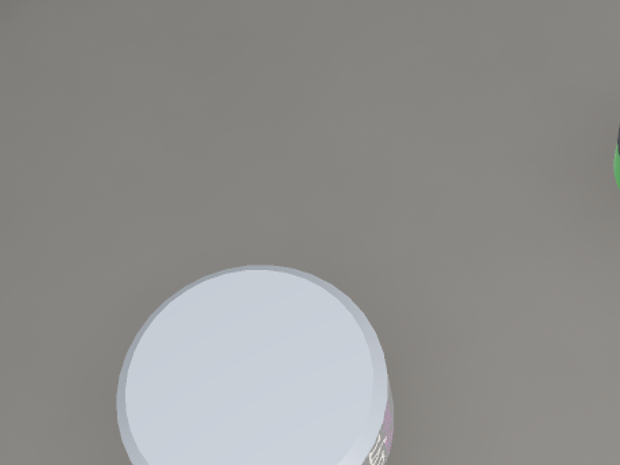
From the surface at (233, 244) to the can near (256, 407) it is 8.7 centimetres.
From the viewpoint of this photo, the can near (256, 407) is 32.9 centimetres away.
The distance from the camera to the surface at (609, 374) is 35.7 centimetres.
